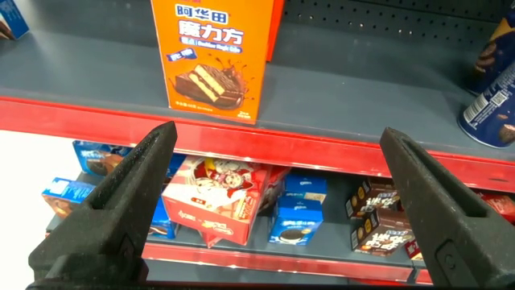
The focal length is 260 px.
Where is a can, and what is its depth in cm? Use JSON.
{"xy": [487, 119], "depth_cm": 31.1}
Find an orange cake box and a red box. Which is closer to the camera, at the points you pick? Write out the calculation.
Orange cake box: at (213, 31), depth ≈ 22.5 cm
Red box: at (213, 190), depth ≈ 44.1 cm
Depths: 22.5 < 44.1
Closer to the camera: orange cake box
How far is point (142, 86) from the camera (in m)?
0.316
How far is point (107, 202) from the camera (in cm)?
8.3
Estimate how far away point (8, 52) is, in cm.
32.7
